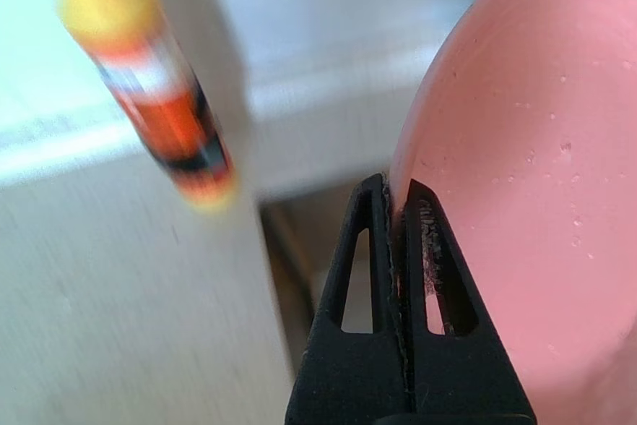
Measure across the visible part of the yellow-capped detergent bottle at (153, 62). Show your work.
Physical size ≈ 5.5 cm
Edges: (109, 91), (178, 46)
Size in pixels = √((178 − 109)² + (91 − 46)²) = 82 px
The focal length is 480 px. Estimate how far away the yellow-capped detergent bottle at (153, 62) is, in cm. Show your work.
Depth = focal length × physical size / size in pixels = 480 × 5.5 / 82 = 32.2 cm
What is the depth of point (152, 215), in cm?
43.9
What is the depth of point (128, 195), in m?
0.45
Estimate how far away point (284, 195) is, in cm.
44.0
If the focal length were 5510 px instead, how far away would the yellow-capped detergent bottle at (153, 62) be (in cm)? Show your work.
Depth = focal length × physical size / size in pixels = 5510 × 5.5 / 82 = 369.6 cm
